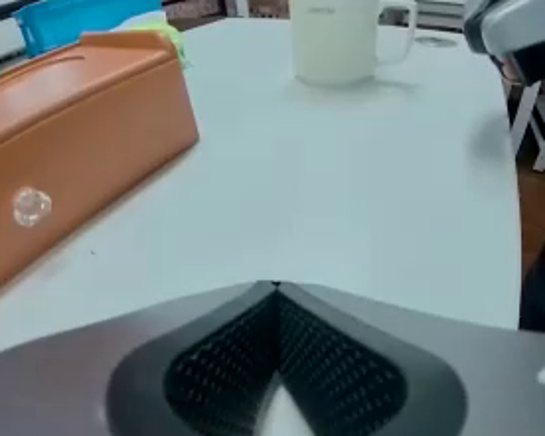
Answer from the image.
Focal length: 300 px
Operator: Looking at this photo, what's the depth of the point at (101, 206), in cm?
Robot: about 16.9 cm
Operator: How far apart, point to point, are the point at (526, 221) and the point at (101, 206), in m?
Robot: about 1.480 m
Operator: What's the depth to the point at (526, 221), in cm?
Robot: about 106.6 cm
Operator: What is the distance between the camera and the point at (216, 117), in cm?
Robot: about 24.3 cm
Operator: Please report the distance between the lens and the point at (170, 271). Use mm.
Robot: about 140 mm
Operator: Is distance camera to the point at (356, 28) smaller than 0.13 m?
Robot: nope
